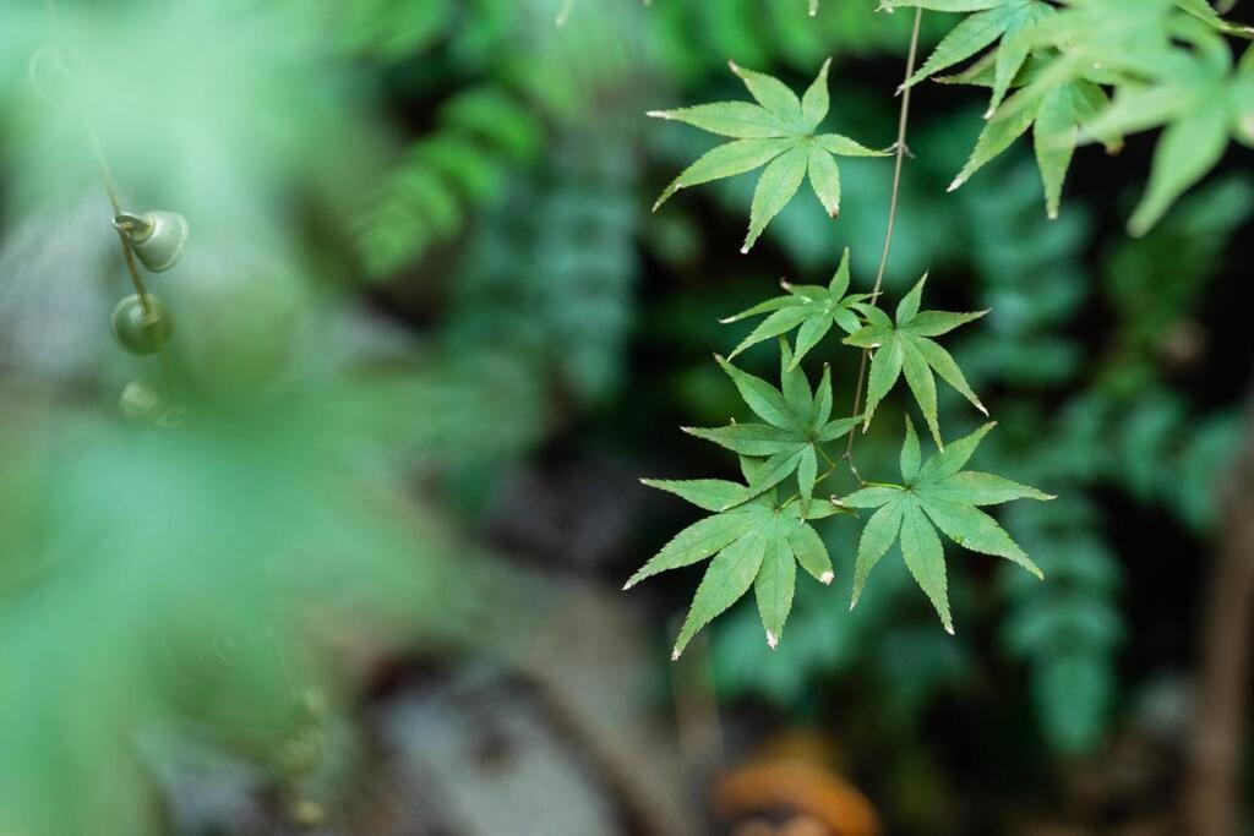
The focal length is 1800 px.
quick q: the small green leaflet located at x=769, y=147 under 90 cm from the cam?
Yes.

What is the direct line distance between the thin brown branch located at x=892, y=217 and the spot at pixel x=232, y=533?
approx 23.0 cm

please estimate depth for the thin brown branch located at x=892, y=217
Close to 37.8 cm.

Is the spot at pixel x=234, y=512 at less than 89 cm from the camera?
Yes.

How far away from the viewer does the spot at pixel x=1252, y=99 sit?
It's about 31.4 cm away.

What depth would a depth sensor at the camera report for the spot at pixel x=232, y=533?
About 51.5 cm from the camera.

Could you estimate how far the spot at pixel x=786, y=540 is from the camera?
Looks like 38.2 cm.

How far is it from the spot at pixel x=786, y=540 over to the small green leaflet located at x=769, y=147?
8.5 cm

